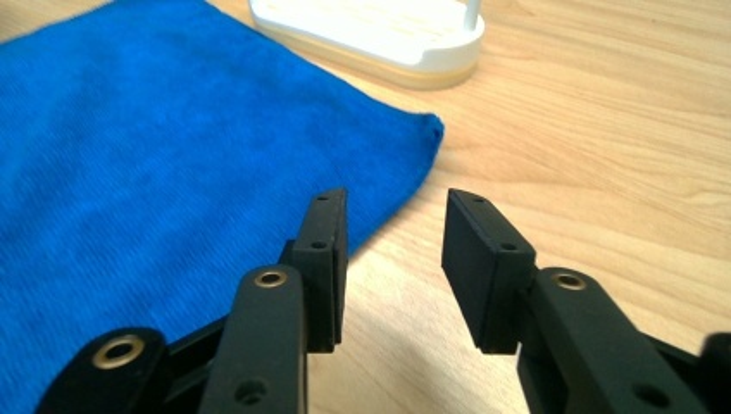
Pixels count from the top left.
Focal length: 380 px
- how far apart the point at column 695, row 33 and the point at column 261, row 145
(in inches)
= 12.1
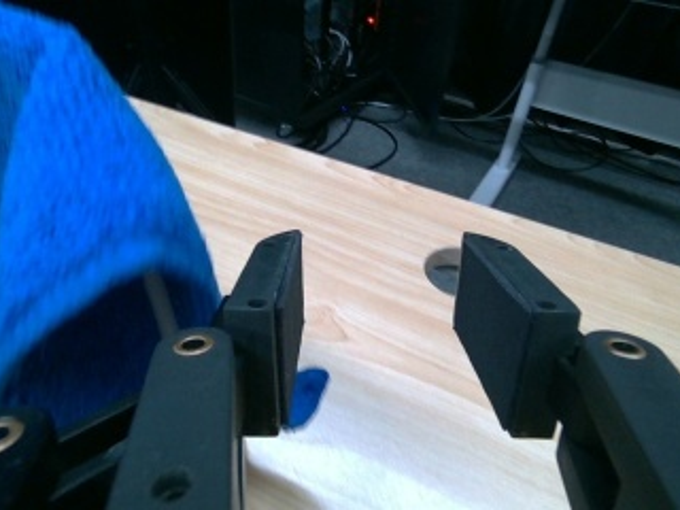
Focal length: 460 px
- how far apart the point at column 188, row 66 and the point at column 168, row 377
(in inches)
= 60.6
